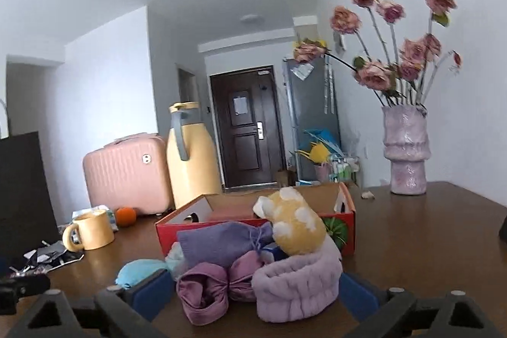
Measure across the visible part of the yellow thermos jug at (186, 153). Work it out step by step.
Actual size ~ 13.3 cm
Endpoints: (167, 157), (215, 149)
Size in pixels = sqrt((215 - 167)**2 + (157 - 149)**2) = 49 px
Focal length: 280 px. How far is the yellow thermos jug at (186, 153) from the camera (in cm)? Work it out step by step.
Depth = focal length * actual size / size in pixels = 280 * 13.3 / 49 = 76.0 cm
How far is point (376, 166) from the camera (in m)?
1.790
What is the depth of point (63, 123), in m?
3.028
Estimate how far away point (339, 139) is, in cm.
318.6
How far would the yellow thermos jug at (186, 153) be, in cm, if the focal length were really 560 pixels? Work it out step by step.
Depth = focal length * actual size / size in pixels = 560 * 13.3 / 49 = 152.0 cm
